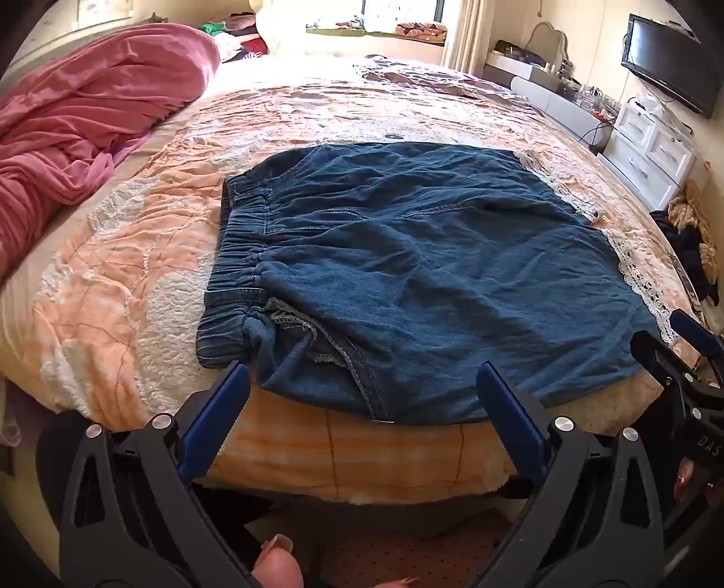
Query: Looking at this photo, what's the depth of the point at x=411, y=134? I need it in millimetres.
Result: 418 millimetres or so.
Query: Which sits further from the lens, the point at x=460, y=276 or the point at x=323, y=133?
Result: The point at x=323, y=133 sits farther back.
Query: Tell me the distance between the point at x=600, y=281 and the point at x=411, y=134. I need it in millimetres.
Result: Around 367 millimetres, point to point.
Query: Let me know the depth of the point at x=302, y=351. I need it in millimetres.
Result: Around 137 millimetres.
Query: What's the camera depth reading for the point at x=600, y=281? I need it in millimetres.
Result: 225 millimetres, roughly.
